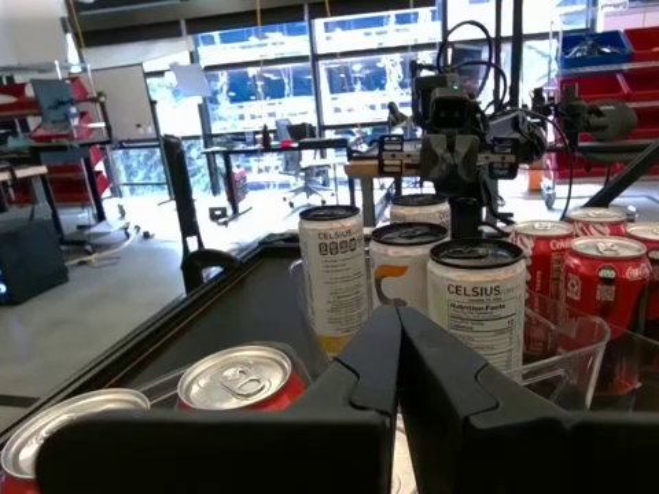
More than 180 cm between the camera and the surface at column 91, row 133? (Y/N)
Y.
Depth estimate for the surface at column 346, row 281, please. [centimeters] Number only.
40.7
how far behind the surface at column 411, row 281, depth-wise, is the surface at column 599, row 213 in centimeters? Number only.
11.0
Of the surface at column 91, row 276 and the surface at column 269, row 302, which sits deeper in the scene?
surface at column 91, row 276
The surface at column 158, row 48 closer than 800 cm to the lens? (Y/N)
Y.
